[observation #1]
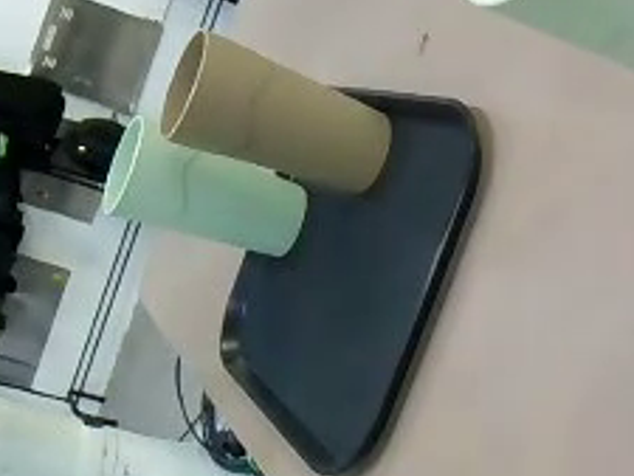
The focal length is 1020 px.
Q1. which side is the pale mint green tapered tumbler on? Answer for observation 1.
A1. left

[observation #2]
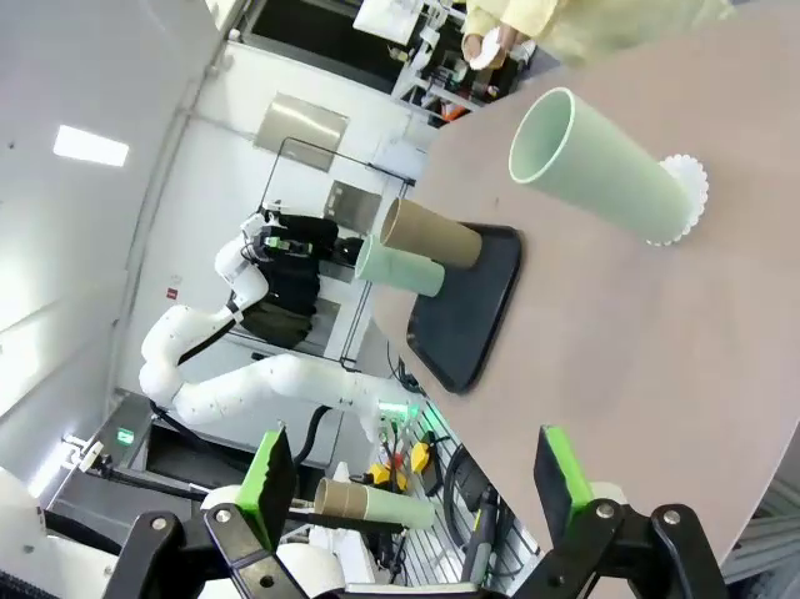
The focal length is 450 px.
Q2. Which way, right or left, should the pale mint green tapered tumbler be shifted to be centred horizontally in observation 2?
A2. left

